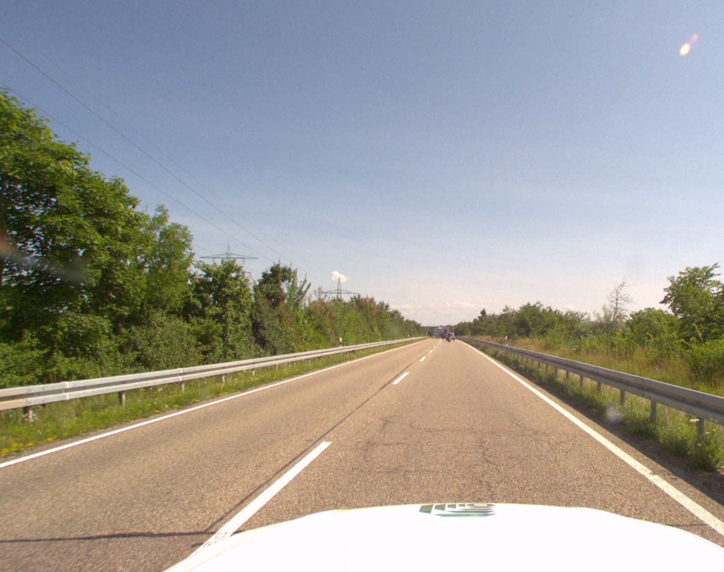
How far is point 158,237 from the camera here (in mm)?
18708

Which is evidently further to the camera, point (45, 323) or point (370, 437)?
point (45, 323)

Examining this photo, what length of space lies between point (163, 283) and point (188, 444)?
15618mm

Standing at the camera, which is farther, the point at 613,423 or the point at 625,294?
the point at 625,294

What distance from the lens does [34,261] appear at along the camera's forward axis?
13947mm

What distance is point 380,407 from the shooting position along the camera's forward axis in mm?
9357

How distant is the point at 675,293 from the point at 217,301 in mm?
21031

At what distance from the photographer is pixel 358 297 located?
2417 inches

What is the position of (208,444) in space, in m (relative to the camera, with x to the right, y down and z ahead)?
(-2.12, 2.24, 6.91)

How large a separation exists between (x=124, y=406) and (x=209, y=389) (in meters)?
2.55

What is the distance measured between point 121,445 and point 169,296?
1183 centimetres

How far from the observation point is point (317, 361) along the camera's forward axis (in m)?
21.3

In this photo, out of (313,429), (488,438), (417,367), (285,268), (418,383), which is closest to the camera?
(488,438)

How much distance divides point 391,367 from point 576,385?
10.9m

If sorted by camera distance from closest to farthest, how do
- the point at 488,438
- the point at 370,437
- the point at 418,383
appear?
the point at 488,438, the point at 370,437, the point at 418,383

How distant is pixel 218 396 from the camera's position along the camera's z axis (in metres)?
12.4

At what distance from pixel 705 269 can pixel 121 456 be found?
24357mm

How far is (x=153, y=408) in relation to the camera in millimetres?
10191

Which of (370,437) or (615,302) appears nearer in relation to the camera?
(370,437)

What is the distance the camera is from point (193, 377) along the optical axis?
12.4 m

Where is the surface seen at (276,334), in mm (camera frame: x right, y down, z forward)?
(-4301, 2644, 25584)

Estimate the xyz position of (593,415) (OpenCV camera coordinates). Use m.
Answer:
(4.02, 2.21, 7.25)

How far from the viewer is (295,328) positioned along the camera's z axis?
2883 centimetres
